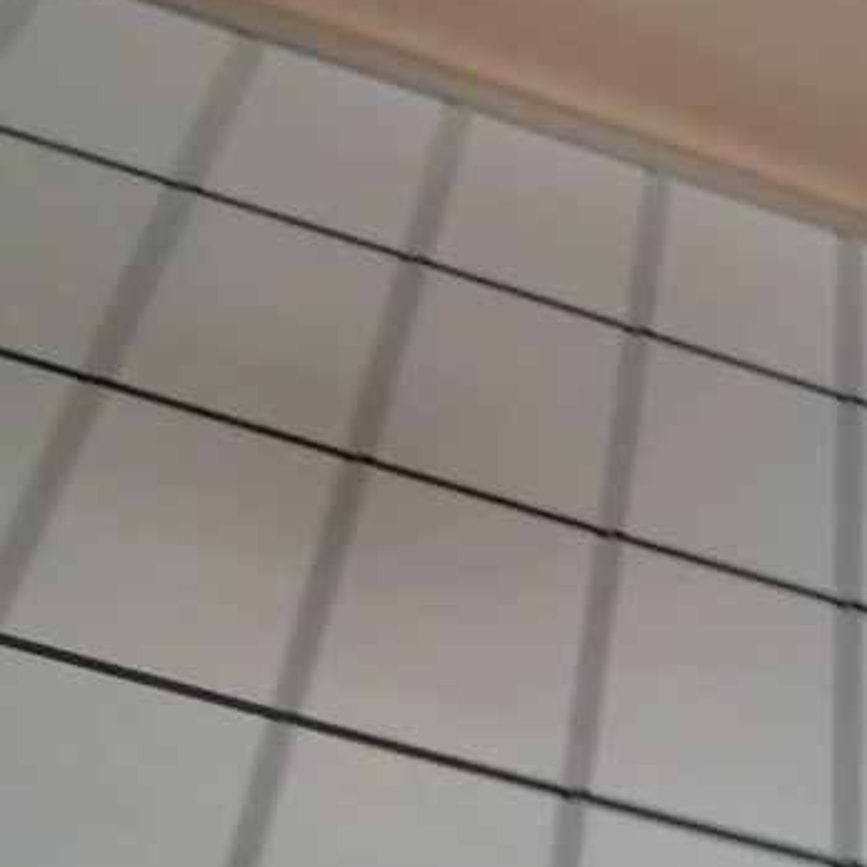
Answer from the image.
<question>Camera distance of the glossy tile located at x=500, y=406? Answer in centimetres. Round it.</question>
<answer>39 centimetres</answer>
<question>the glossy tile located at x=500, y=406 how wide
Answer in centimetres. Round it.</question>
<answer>9 centimetres</answer>
